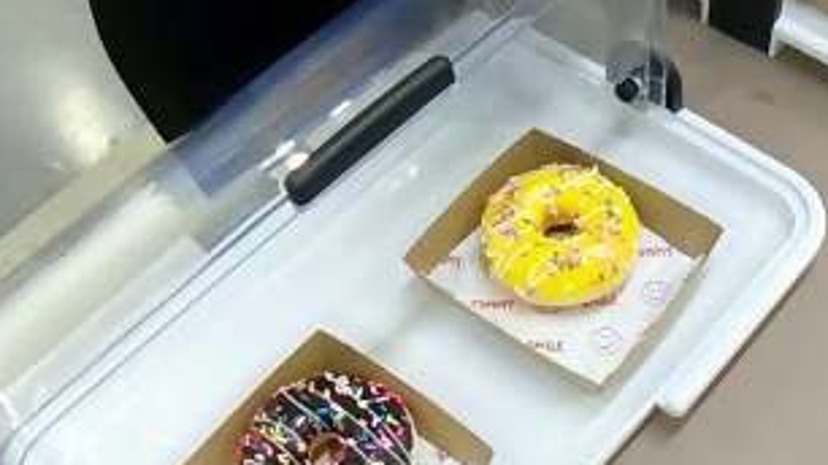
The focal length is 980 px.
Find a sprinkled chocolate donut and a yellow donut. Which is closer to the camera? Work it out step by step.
Sprinkled chocolate donut: at (326, 452), depth: about 49.7 cm
Yellow donut: at (561, 231), depth: about 57.8 cm
Comparison: 49.7 < 57.8
Closer to the camera: sprinkled chocolate donut
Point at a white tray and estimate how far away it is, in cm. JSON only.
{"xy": [90, 458], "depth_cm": 55.0}
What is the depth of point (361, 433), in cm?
50.0
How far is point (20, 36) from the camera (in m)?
2.25
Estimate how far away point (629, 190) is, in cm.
58.6
